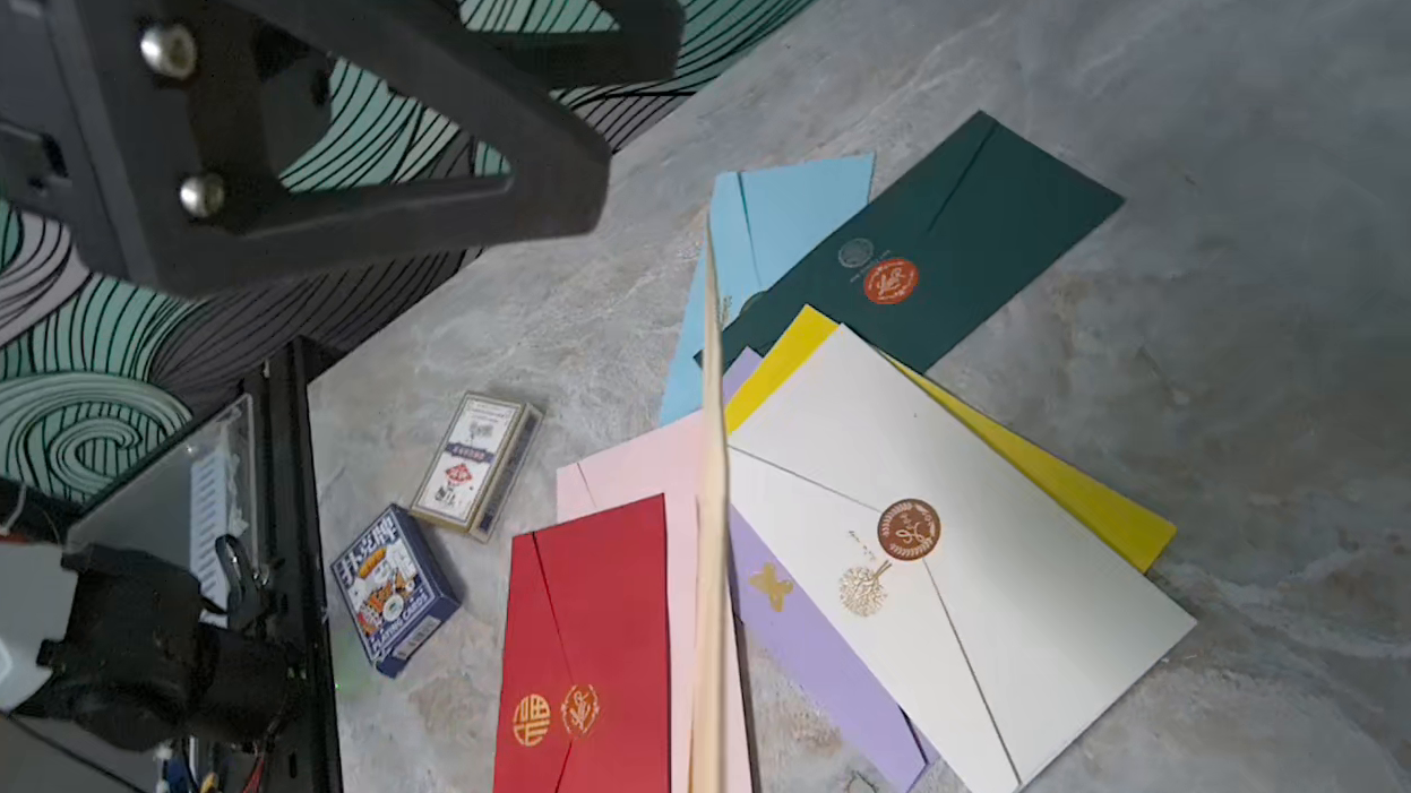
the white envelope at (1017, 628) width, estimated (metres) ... 0.11
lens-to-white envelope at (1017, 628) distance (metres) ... 0.33
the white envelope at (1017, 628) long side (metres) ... 0.23
